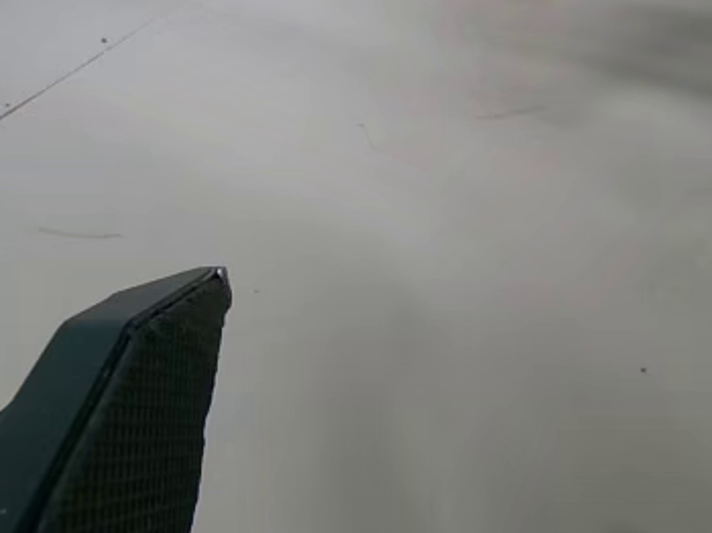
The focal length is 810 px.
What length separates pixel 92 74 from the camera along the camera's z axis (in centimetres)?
30.5

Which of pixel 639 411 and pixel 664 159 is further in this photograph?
pixel 664 159

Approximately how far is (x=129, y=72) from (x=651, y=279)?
211 mm

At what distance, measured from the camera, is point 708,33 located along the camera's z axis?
23.4 cm

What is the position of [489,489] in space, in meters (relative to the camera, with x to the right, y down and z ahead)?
(0.024, 0.039, 0.140)

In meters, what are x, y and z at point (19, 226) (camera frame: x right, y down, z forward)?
(-0.097, -0.012, 0.240)

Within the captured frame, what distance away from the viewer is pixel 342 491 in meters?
0.145

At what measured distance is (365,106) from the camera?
0.247 m

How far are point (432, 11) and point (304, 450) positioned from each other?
0.189 metres

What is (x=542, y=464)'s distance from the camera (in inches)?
5.55

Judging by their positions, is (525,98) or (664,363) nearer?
(664,363)

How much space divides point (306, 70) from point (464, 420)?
16.0 centimetres

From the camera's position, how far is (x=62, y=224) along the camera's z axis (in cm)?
23.5

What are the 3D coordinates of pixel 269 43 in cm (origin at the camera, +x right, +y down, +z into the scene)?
(-3.1, -8.2, 29.4)

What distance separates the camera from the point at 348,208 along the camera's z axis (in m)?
0.211

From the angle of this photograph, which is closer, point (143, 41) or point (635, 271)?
point (635, 271)

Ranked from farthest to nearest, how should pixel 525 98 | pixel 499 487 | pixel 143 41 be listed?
pixel 143 41
pixel 525 98
pixel 499 487

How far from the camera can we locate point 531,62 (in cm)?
24.5

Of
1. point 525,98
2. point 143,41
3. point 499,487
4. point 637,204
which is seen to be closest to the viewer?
point 499,487

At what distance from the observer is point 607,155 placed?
20.2cm

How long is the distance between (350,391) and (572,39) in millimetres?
149

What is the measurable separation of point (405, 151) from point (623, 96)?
0.209 ft
